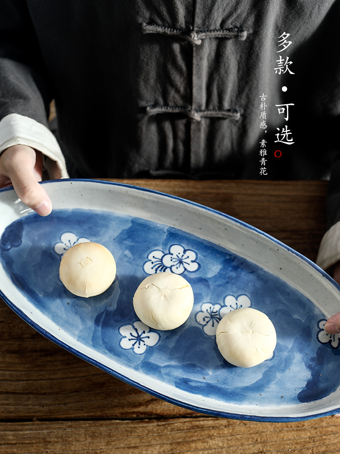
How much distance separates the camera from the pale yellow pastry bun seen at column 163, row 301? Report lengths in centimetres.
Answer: 38.9 centimeters
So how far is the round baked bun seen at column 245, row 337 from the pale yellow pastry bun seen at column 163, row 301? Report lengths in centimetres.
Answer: 7.8 centimeters
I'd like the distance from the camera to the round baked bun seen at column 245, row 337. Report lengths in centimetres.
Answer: 37.4 centimeters
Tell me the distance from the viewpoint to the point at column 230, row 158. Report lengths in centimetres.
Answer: 55.0 centimeters
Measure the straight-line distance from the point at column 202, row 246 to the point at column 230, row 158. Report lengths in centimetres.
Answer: 15.6 centimeters
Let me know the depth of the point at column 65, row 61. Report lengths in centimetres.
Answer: 51.2 centimeters
